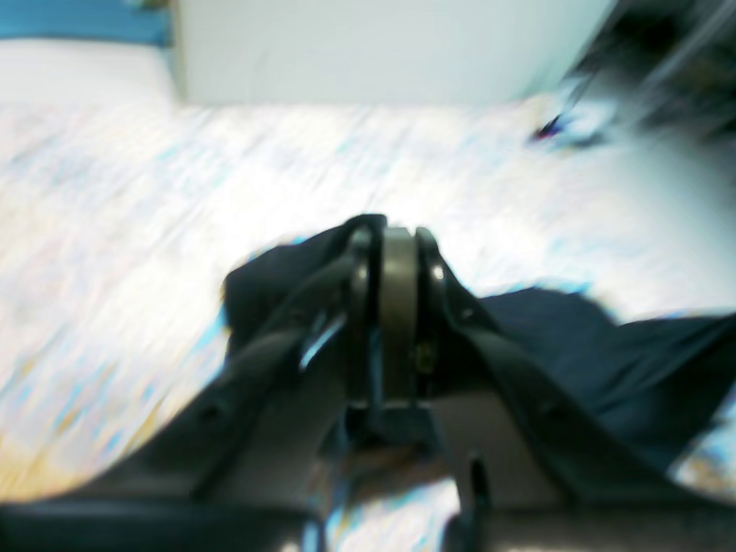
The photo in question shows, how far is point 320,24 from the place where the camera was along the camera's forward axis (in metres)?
0.596

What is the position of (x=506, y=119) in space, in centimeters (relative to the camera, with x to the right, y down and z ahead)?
(29.3, -32.9, 86.4)

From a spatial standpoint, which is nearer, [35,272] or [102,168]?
[35,272]

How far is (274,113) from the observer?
661mm

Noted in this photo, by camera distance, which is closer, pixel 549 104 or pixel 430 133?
pixel 430 133

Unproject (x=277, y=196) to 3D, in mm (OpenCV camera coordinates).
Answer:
(-115, -102, 548)

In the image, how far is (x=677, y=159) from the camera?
0.995m

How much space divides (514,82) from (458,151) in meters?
0.246

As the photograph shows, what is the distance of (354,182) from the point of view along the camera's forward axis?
0.608 m

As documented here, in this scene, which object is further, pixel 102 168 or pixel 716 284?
pixel 716 284

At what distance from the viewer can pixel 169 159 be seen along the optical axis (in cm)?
53.7

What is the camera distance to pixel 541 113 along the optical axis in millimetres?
925

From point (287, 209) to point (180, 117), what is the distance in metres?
0.216

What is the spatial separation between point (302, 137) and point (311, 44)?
0.130 meters

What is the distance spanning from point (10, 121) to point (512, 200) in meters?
0.688

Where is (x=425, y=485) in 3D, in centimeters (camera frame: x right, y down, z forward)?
(5.1, 18.6, 36.4)

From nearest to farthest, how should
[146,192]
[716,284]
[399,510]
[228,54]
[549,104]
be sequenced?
[399,510], [146,192], [228,54], [716,284], [549,104]

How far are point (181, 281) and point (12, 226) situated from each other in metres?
0.166

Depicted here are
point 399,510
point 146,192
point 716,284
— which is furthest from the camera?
point 716,284

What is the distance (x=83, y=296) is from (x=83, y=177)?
16.5 centimetres

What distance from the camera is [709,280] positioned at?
2.289ft

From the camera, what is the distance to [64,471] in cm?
31.2

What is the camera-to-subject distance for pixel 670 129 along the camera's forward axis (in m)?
1.107
